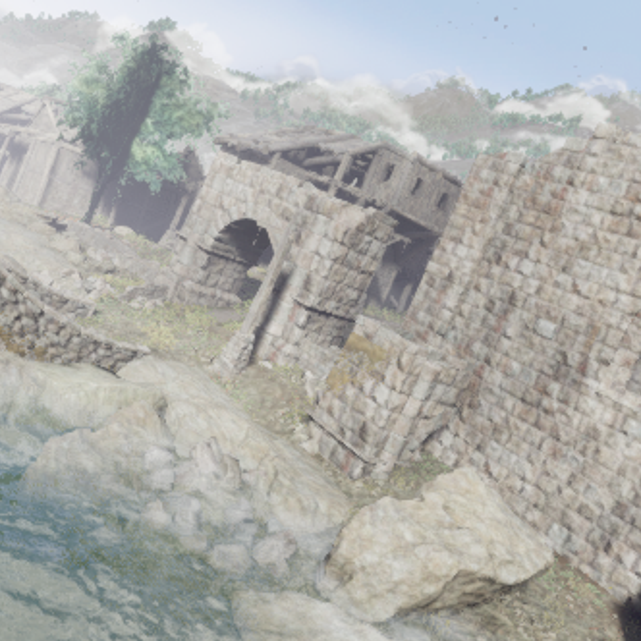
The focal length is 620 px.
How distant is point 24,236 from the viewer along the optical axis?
26.7m

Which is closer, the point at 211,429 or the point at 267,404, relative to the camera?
the point at 211,429

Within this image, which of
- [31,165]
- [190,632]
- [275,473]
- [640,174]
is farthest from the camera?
[31,165]

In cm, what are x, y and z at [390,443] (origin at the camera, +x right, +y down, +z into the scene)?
(160, 300, 1635)

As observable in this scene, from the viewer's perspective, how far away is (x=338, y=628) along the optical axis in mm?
10984

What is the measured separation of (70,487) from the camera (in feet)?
40.1

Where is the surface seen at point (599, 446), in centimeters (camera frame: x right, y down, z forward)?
(604, 274, 1556)

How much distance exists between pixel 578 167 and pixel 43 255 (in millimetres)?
20191

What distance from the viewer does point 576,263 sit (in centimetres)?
1653

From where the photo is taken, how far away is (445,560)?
1193 cm

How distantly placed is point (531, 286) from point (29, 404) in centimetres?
1292

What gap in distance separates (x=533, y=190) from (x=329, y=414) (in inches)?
316

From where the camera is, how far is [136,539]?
464 inches

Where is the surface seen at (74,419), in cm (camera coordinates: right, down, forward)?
(-598, 241, 1437)

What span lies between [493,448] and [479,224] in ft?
19.4

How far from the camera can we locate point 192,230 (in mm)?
24832

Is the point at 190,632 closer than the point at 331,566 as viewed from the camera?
Yes

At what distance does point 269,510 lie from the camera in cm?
1383

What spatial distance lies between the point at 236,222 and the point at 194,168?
3324 cm

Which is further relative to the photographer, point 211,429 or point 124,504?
point 211,429

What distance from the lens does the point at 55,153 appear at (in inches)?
1653

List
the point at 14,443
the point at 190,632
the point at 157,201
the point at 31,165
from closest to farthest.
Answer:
the point at 190,632 → the point at 14,443 → the point at 31,165 → the point at 157,201

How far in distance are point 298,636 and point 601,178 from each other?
12.7 m
